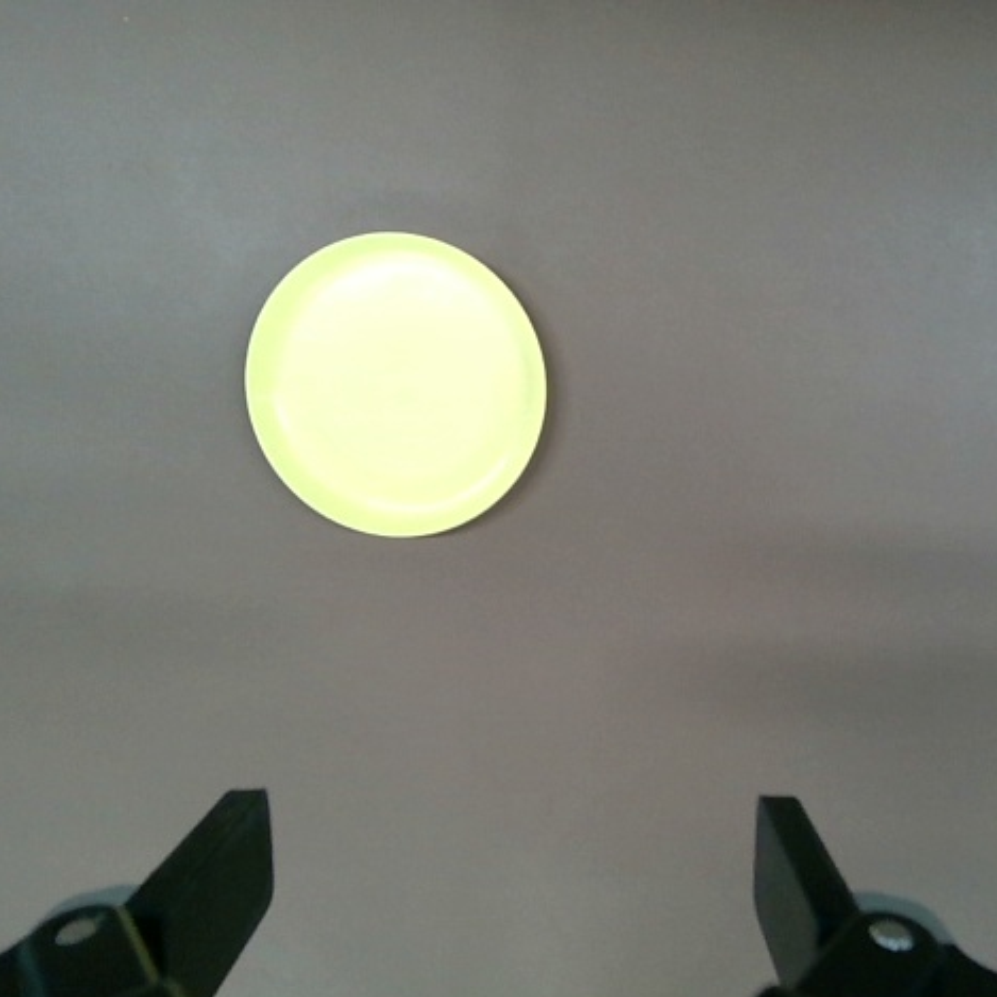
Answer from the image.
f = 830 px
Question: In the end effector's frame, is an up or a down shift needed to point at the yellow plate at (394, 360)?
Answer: Up.

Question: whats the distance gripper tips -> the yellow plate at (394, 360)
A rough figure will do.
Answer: Roughly 40 cm.

